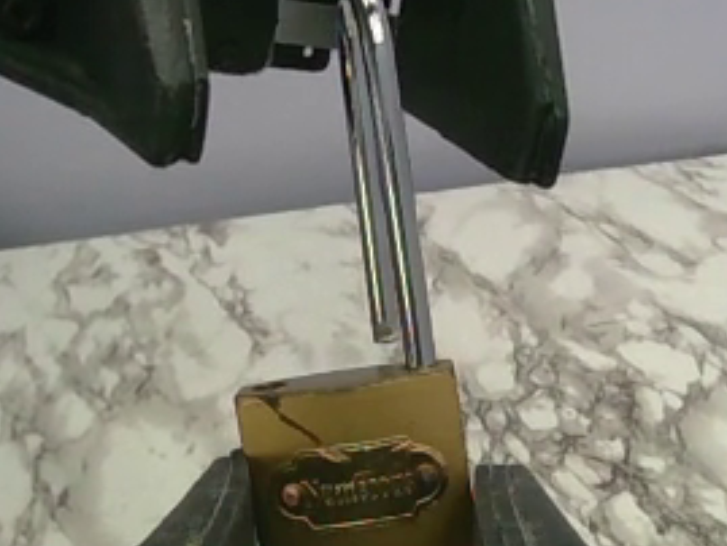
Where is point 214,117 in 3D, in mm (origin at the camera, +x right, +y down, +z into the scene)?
(-109, -114, 804)

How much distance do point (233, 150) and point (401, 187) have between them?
2.242 feet

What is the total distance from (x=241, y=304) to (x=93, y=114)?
1.745 ft

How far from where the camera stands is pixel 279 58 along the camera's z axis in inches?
9.18

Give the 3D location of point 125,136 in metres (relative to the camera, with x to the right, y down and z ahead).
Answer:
(-0.034, -0.020, 0.158)

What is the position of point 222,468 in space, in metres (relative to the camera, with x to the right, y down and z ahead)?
(-0.018, 0.025, 0.137)

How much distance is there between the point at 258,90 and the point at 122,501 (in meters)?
0.369

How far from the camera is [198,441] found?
575 millimetres

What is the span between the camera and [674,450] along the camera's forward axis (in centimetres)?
56.4

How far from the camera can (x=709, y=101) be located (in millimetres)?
916

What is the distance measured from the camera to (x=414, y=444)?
0.139 m

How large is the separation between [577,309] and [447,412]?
0.567 meters

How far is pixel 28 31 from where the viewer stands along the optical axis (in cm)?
19.1

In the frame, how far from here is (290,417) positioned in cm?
13.9

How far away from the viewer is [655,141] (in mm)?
921

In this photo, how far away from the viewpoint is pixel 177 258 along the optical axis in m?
0.750

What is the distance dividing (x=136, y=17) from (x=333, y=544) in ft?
0.250
